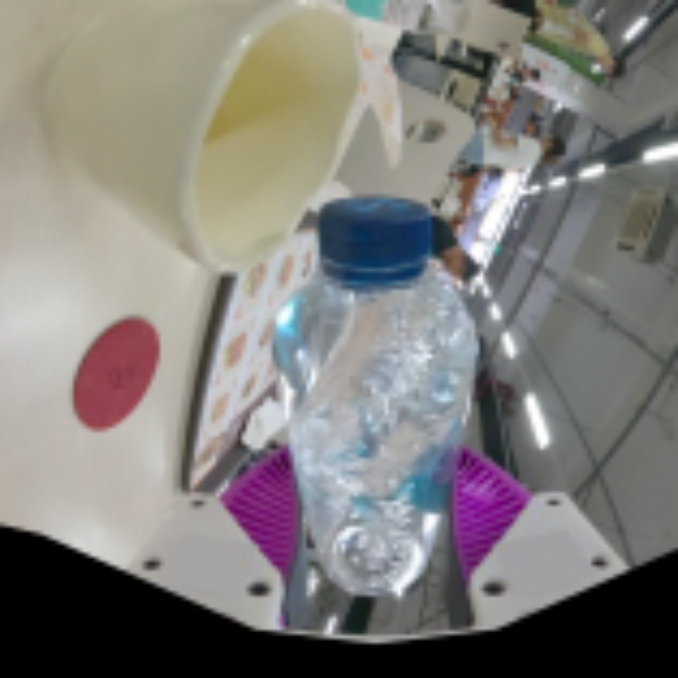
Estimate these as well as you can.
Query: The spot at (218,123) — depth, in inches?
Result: 5.3 inches.
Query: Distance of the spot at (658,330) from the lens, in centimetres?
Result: 304.1 centimetres.
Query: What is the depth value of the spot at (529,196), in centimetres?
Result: 650.5 centimetres.
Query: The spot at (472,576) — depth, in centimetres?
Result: 6.6 centimetres.
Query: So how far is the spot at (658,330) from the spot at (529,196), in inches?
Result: 176.7 inches.
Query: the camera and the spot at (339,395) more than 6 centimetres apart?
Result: Yes.
